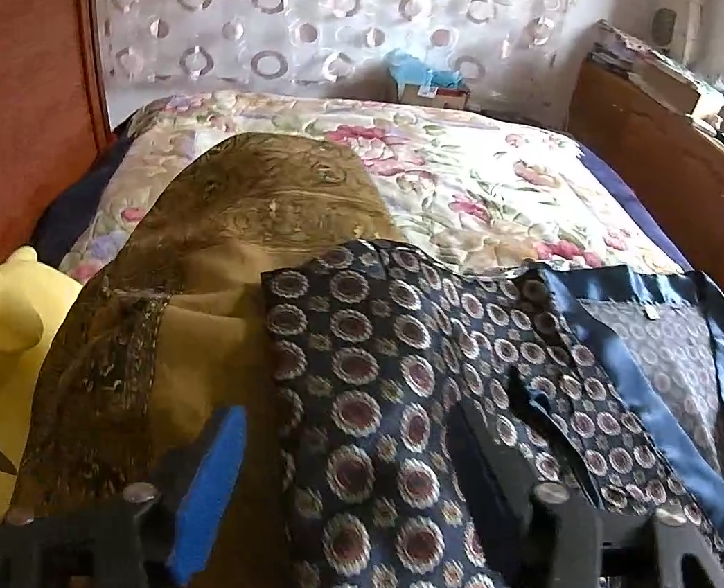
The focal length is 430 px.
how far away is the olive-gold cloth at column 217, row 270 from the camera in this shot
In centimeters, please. 17.3cm.
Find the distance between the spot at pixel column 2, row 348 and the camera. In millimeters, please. 243mm.
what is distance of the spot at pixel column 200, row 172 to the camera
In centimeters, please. 23.4cm.
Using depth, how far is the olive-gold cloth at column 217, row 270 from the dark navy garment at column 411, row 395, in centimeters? 9.5cm.
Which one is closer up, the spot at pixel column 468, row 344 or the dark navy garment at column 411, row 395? The dark navy garment at column 411, row 395.
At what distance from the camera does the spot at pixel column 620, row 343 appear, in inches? 9.7in.
